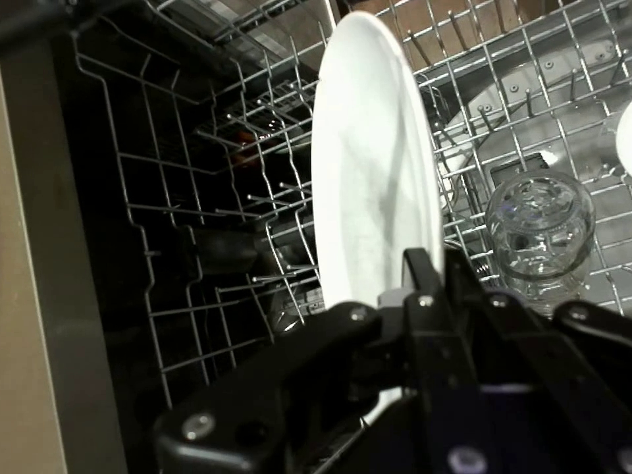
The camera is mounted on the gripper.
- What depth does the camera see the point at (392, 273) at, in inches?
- roughly 9.1 inches
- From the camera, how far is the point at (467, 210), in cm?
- roughly 51.1 centimetres
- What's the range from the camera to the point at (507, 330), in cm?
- roughly 11.2 centimetres
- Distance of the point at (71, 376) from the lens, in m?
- roughly 0.309 metres
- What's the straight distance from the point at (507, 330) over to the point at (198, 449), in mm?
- roughly 73 millimetres
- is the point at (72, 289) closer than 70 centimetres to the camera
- yes
